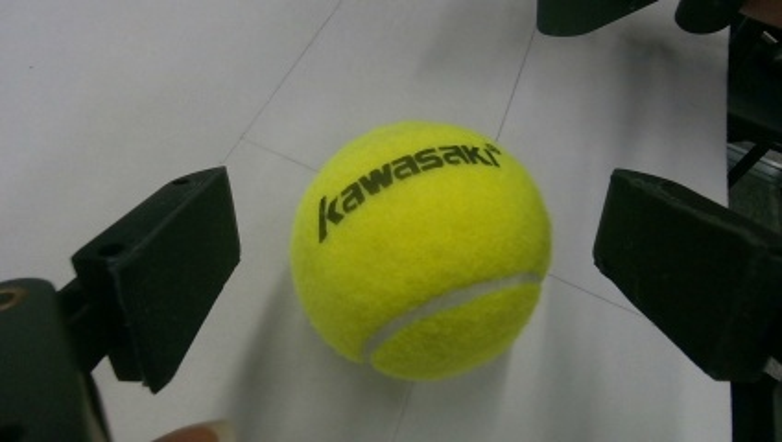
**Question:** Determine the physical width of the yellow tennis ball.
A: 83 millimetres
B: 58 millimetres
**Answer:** B: 58 millimetres

